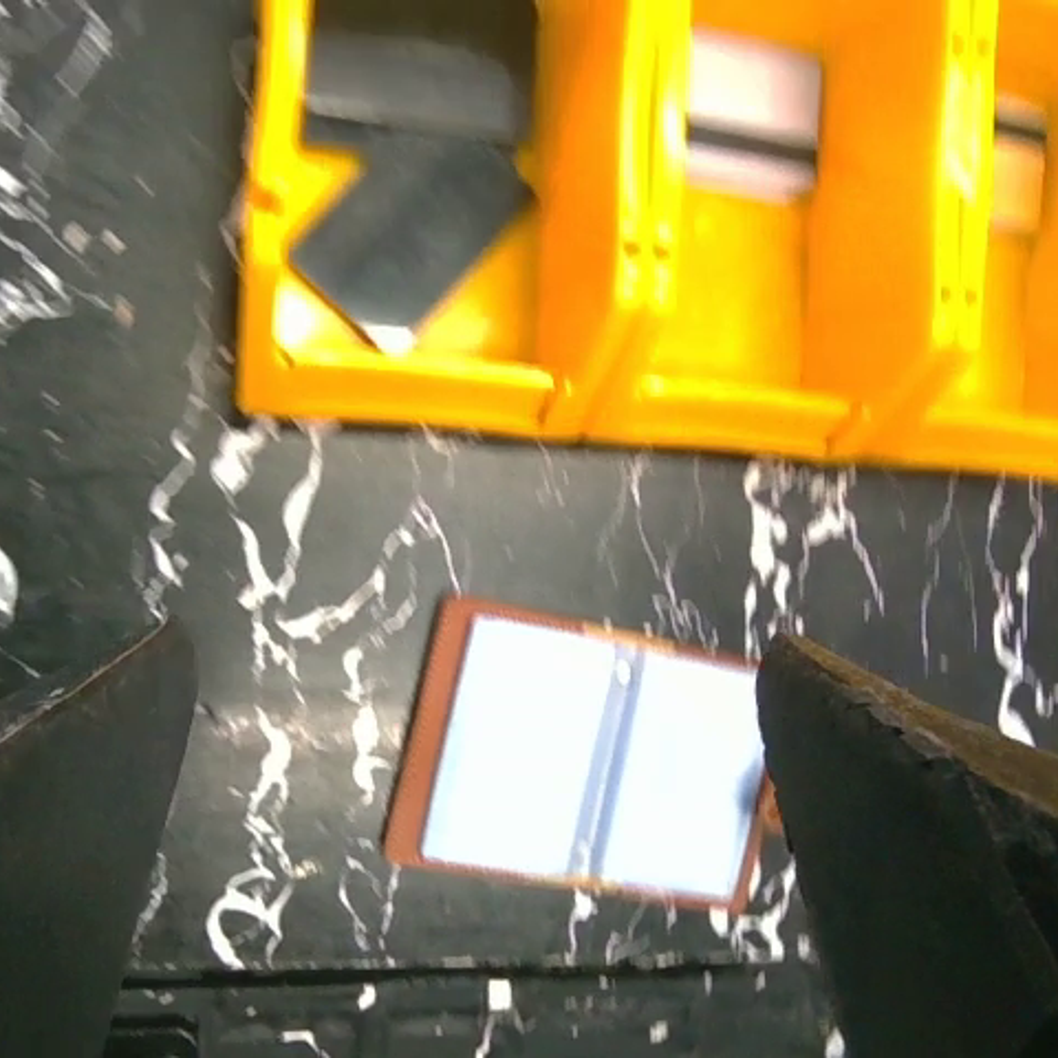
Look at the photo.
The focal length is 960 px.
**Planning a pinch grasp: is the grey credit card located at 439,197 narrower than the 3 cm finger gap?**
Nope

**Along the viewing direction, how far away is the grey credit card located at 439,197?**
35.4 cm

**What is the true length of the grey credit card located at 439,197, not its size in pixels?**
8.2 cm

